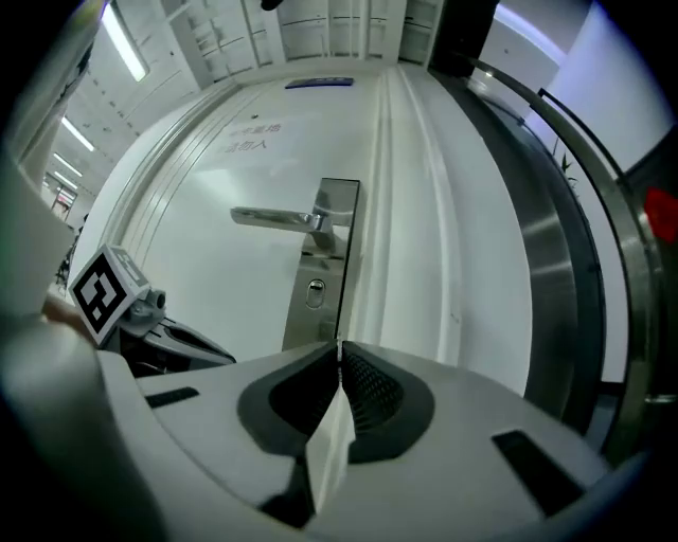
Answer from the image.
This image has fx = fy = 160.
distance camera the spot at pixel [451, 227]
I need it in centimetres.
The camera is 17.4 centimetres from the spot at pixel [451, 227].

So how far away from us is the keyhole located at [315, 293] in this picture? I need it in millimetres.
It's about 198 millimetres away.

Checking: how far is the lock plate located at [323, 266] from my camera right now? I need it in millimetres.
207 millimetres, roughly.

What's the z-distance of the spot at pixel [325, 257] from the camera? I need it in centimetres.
That's 20.9 centimetres.

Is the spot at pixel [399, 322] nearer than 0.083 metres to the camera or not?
no

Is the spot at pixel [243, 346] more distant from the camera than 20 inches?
no

